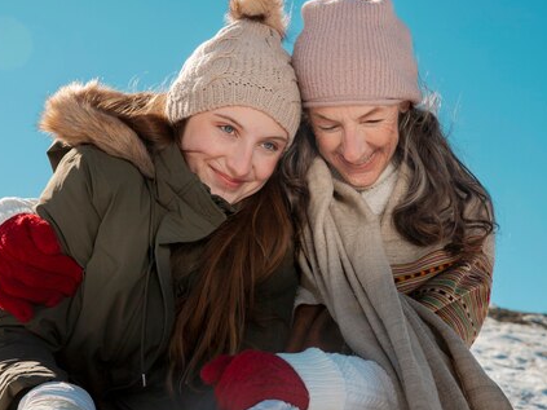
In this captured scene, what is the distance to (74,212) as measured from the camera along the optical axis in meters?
2.58

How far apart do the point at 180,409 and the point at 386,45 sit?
1370mm

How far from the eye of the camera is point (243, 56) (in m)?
2.82

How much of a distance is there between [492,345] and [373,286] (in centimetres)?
431

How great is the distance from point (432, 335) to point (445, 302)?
25 cm

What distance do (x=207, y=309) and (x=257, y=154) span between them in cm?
51

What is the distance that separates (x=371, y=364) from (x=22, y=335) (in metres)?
0.98

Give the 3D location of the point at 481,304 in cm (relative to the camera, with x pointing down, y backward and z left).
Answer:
(34, -307, -71)

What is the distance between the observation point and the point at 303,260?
9.80ft

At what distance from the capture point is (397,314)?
2.64 meters

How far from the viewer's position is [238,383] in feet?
6.99

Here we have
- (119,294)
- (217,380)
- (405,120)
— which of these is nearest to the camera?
(217,380)

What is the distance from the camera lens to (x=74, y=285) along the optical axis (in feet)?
8.53

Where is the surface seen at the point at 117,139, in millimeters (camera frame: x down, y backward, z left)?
(-200, -2727, 474)

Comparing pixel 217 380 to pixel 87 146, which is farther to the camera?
pixel 87 146

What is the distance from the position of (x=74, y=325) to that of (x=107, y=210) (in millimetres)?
362

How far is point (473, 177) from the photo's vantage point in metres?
3.28

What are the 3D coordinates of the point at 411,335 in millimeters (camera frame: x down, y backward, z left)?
(379, -2628, -401)

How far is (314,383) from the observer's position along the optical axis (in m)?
2.25

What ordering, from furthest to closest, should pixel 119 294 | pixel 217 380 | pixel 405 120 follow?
pixel 405 120
pixel 119 294
pixel 217 380

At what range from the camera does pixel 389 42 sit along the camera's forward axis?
3078 millimetres

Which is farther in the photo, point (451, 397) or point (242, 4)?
point (242, 4)
